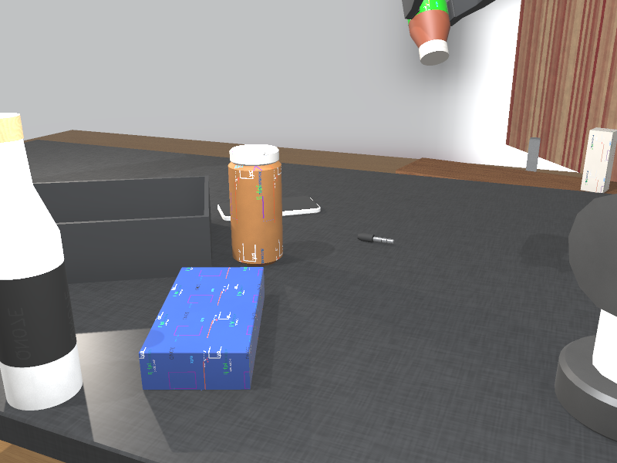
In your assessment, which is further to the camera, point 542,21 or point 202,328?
point 542,21

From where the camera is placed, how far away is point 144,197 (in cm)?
88.8

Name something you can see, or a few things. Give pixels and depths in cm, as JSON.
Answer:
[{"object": "bottle", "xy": [431, 32], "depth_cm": 62.0}, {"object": "jar", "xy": [255, 204], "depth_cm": 72.7}]

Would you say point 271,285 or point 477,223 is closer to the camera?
point 271,285

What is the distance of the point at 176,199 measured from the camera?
896 mm

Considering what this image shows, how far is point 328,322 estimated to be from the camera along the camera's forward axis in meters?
0.619

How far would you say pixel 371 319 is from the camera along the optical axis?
0.627 metres

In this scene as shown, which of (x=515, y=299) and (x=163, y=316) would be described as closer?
(x=163, y=316)

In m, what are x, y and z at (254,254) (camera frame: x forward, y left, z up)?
(0.748, 0.067, -0.028)

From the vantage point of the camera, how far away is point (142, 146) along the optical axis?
566.6cm

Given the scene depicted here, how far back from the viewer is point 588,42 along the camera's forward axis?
4.439m

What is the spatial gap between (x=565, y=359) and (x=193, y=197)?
58.4 centimetres

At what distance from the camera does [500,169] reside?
2150 mm

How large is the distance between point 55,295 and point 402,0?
1.475 feet

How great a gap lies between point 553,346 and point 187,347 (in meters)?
0.344

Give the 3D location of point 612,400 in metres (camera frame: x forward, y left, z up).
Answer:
(0.436, -0.222, -0.123)

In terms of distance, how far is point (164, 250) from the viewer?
0.717m

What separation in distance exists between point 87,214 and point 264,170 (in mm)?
325
